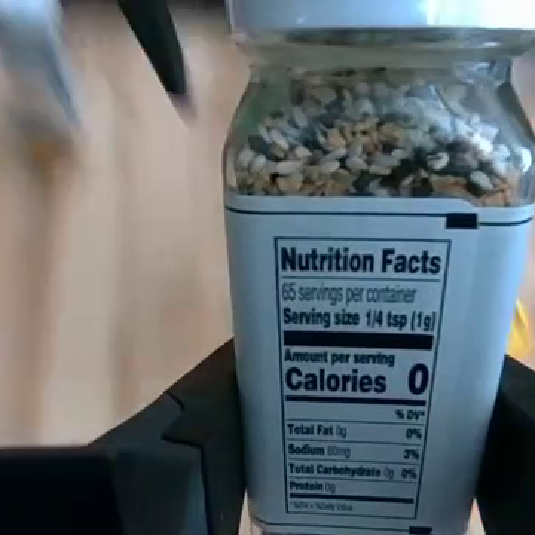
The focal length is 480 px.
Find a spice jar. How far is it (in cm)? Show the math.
Location: (382, 150)
Endpoints: (231, 265), (521, 267)
Size in pixels = √((521 - 231)² + (267 - 265)²) = 290 px
Real size ≈ 4.1 cm
Depth = focal length × real size / size in pixels = 480 × 4.1 / 290 = 6.8 cm
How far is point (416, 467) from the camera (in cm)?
7.8
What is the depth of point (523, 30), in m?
0.060
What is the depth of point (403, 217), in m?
0.064
